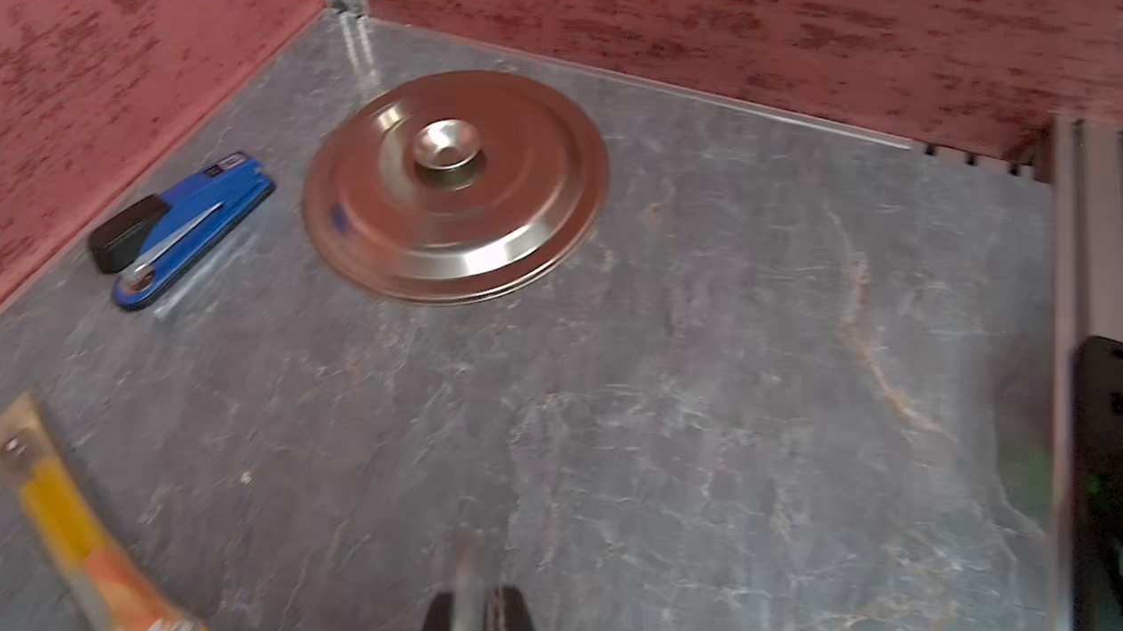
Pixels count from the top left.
the steel lid at [458, 186] width, estimated: 26 centimetres
